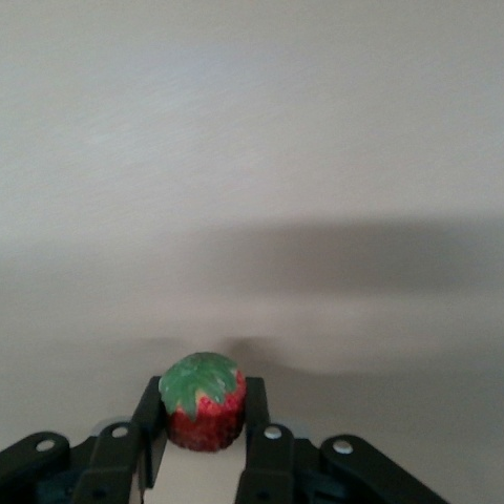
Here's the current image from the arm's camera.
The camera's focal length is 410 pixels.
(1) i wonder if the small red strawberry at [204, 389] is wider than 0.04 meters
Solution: no
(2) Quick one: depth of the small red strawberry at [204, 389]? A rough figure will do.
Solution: 12 centimeters
